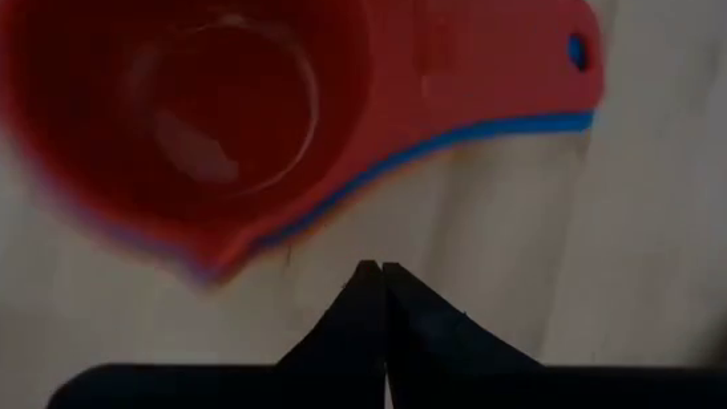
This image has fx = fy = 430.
Depth to the red measuring cup at (206, 96), please. (in mm) 129 mm.
Which one is farther, camera-wise: point (695, 29) or point (238, 118)? Point (695, 29).
How much further from the lens than point (177, 326) is point (589, 186)? (in mm) 26 mm.
Are the camera and point (455, 146) more than 70 mm apart? Write 1 for yes and 0 for no. 1
Looking at this photo, would you say point (662, 9) is nearer to the camera than point (178, 89)? Write 1 for yes and 0 for no. 0
Roughly how far is point (589, 186) from point (238, 118) in the actual scene? (in mm) 128 mm.
